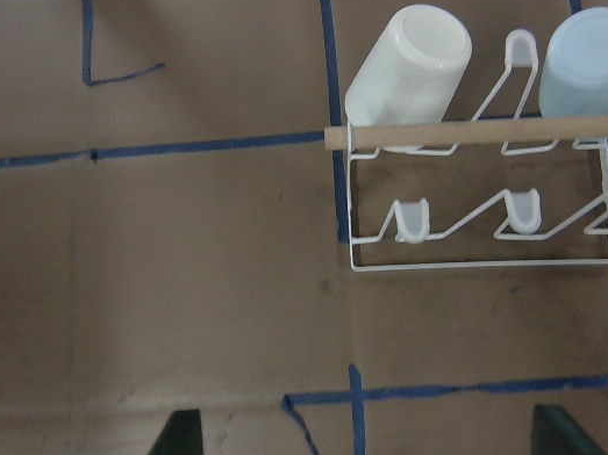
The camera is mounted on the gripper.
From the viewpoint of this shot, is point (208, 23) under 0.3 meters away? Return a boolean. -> false
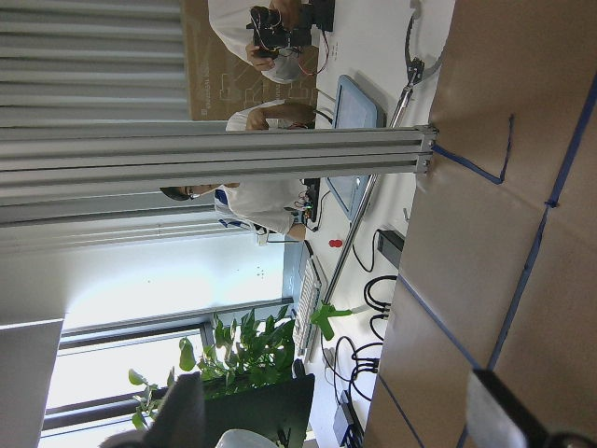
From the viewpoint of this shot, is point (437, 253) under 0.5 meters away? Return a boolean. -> false
